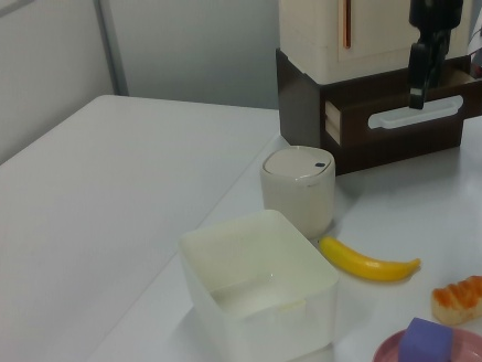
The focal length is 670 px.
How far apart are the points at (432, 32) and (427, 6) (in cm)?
3.8
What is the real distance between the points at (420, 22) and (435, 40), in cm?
3.3
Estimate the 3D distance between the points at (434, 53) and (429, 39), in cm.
2.6
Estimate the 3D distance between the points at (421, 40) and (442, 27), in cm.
3.4
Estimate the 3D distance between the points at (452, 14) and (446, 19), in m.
0.011
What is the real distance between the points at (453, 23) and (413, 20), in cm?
5.8
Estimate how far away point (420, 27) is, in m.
0.969
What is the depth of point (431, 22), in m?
0.957
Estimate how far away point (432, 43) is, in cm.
97.2
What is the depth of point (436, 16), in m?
0.950
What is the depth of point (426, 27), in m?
0.964
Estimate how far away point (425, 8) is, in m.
0.951
